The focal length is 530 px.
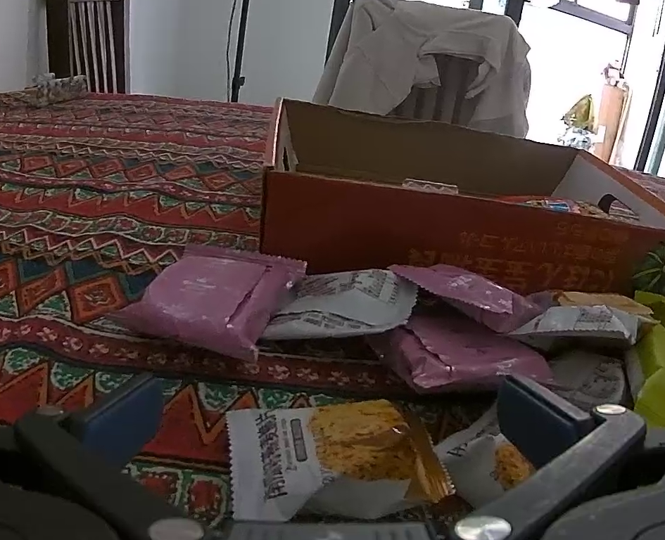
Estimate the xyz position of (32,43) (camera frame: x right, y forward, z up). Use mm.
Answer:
(-536, 764, 399)

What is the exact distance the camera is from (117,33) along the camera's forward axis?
1.093 metres

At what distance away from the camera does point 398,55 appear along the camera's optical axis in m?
1.263

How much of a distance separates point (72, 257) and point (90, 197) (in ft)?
0.347

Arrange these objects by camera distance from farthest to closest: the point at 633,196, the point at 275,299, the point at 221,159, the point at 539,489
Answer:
the point at 221,159 > the point at 633,196 > the point at 275,299 > the point at 539,489

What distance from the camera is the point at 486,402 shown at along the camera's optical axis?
248mm

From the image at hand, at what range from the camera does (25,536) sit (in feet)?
0.170

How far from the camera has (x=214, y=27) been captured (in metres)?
1.819

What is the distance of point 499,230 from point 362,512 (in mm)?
200

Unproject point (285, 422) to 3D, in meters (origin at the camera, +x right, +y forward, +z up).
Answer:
(-0.017, 0.182, -0.054)

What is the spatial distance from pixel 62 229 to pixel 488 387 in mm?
294

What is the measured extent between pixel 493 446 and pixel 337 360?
0.102 meters

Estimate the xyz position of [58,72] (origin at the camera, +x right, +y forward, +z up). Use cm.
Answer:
(-50.1, 81.7, 35.6)

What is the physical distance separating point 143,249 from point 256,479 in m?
0.211

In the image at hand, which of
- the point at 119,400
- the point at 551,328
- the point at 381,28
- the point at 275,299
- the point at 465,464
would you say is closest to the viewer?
the point at 119,400

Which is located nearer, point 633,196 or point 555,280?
point 555,280

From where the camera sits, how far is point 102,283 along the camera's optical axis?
0.950 ft

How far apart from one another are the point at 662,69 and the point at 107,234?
271.6 cm

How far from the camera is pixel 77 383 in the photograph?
0.215 metres

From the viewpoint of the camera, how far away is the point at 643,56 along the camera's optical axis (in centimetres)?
338.6

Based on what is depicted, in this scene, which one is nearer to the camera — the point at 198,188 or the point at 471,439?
the point at 471,439

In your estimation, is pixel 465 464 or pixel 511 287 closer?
pixel 465 464

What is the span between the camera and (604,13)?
3.368m
